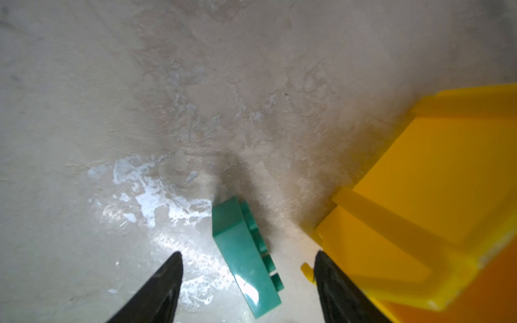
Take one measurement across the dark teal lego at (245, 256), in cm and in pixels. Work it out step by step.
True span ≈ 2.4 cm
Edges: (228, 265), (266, 247)
Span in the image = sqrt((266 - 228)^2 + (265 - 247)^2) = 42 px
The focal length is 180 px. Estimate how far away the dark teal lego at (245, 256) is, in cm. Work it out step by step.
Depth = focal length * true span / span in the image = 180 * 2.4 / 42 = 10.3 cm
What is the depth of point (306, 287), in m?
0.159
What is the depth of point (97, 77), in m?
0.101
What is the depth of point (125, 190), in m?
0.115
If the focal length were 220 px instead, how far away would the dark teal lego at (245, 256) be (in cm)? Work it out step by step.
Depth = focal length * true span / span in the image = 220 * 2.4 / 42 = 12.6 cm
